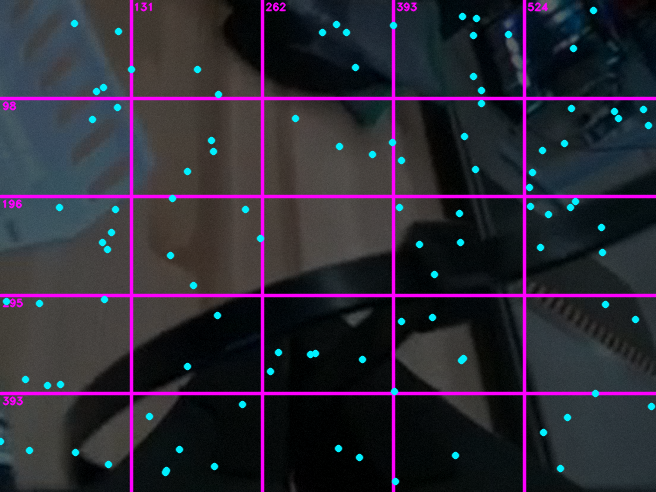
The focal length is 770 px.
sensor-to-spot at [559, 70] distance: 152.7 inches
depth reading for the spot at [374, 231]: 17.0 inches
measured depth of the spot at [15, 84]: 10.0 inches
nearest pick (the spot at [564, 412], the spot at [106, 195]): the spot at [106, 195]
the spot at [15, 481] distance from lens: 8.0 inches
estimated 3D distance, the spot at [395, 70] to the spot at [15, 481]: 14.0 inches
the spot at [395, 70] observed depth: 19.1 inches
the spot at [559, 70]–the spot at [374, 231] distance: 146.1 inches
